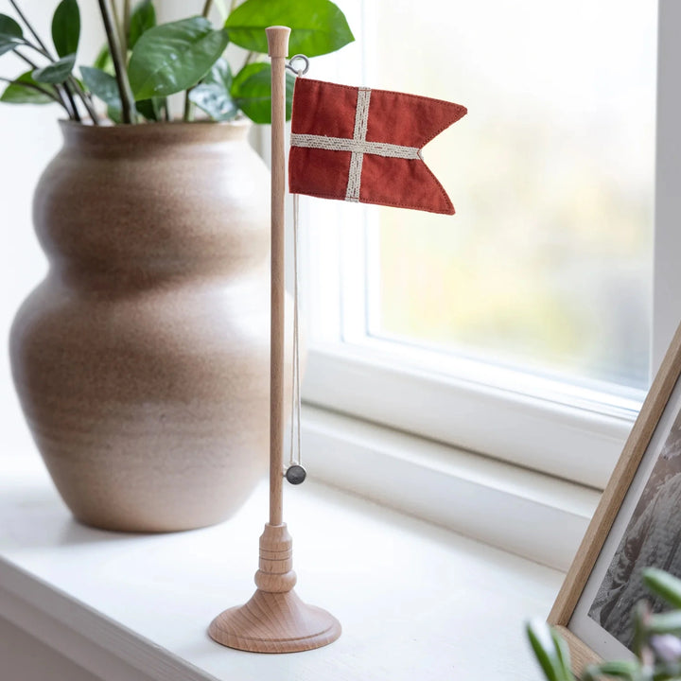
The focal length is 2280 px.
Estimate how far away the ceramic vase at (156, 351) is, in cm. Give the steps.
Endpoints: (151, 122), (145, 533)
Actual span ≈ 27.5 cm
Span in the image = √((151 − 145)² + (533 − 122)²) = 411 px
Distance from the camera = focal length × actual span ÷ span in the image = 2280 × 27.5 ÷ 411 = 152.6 cm
